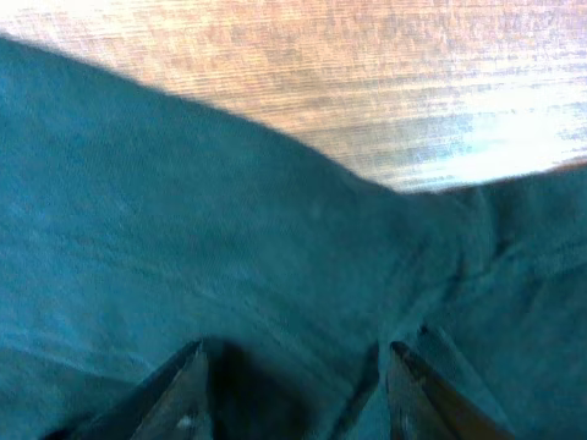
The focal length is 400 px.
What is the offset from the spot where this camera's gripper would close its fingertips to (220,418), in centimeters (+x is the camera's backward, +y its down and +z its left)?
(-1.4, 2.1, 2.1)

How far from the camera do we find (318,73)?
117mm

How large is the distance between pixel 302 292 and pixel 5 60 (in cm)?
9.6

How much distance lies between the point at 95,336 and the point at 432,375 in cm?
8.1

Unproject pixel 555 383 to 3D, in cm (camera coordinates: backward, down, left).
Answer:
(-12.9, 5.4, -8.7)

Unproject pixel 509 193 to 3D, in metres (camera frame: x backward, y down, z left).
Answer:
(-0.128, -0.009, -0.071)

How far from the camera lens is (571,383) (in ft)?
0.427

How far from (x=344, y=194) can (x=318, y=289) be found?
28 mm

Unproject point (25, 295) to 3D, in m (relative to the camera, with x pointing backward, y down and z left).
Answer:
(-0.099, 0.019, 0.067)

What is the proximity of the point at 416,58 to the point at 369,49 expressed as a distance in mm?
16

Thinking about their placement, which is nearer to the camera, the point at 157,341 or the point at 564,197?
the point at 157,341

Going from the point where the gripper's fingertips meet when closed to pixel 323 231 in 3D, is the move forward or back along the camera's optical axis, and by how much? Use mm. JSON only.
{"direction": "forward", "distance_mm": 18}

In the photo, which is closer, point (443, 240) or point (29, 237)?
point (29, 237)

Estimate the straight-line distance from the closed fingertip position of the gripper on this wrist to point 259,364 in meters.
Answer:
0.018

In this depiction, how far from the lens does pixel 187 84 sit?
11.0cm

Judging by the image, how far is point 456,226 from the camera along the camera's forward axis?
12.1cm

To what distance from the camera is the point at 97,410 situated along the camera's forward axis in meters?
0.101

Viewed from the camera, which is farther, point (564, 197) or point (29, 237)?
point (564, 197)

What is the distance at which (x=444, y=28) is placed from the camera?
0.410ft

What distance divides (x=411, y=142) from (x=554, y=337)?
0.081 m

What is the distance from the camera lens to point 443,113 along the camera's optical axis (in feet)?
0.409

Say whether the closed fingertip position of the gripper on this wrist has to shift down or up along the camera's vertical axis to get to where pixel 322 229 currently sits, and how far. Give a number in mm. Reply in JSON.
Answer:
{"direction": "up", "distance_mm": 31}

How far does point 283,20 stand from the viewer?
4.53 inches

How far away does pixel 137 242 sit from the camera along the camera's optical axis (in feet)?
0.338

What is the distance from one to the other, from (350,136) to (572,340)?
4.01 inches
